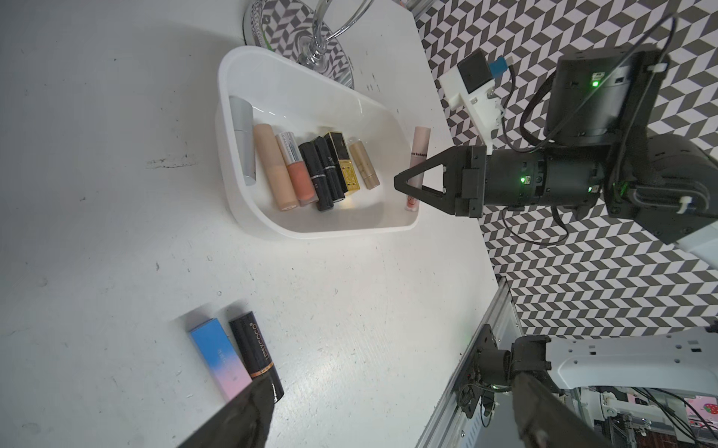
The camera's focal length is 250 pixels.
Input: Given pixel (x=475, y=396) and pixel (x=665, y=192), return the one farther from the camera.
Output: pixel (x=475, y=396)
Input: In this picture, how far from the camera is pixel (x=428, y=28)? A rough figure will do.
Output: 666 millimeters or so.
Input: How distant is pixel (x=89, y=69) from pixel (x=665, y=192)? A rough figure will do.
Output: approx 461 millimeters
